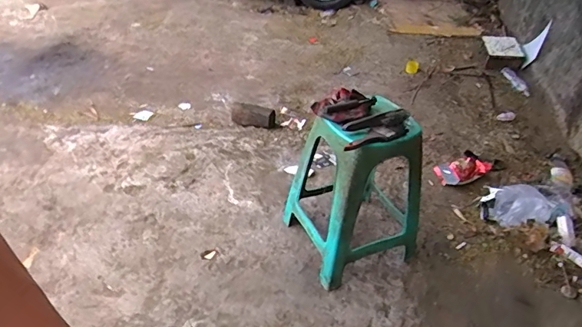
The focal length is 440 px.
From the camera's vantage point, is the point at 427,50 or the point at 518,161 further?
the point at 427,50

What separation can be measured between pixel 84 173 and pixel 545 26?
7.532ft

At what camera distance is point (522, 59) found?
2.45 m

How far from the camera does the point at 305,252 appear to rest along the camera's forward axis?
141.0 centimetres

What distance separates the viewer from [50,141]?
6.122ft

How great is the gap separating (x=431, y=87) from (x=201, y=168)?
1.33 m

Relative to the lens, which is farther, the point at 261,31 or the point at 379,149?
the point at 261,31

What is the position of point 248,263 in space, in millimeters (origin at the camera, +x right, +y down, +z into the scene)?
(-130, 307, 1356)

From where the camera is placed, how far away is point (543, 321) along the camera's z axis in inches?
49.78

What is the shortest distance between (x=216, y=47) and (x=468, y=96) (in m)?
1.51

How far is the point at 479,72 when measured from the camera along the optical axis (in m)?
2.41

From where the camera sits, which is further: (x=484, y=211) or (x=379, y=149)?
(x=484, y=211)

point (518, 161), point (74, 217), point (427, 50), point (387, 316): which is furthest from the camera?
point (427, 50)

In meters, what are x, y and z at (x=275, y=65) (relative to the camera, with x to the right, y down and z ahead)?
(-0.092, -0.569, 2.576)

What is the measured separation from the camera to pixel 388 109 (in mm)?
1186

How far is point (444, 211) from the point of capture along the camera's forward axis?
158.8cm

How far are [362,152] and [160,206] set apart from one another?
79.7 cm

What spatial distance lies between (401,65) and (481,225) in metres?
1.31

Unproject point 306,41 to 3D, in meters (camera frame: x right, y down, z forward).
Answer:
(0.098, -0.761, 2.754)

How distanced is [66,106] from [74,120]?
0.524ft

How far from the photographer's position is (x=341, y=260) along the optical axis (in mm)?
1284

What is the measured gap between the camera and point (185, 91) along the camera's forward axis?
2376 mm

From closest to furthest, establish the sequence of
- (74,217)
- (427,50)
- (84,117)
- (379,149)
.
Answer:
(379,149) → (74,217) → (84,117) → (427,50)
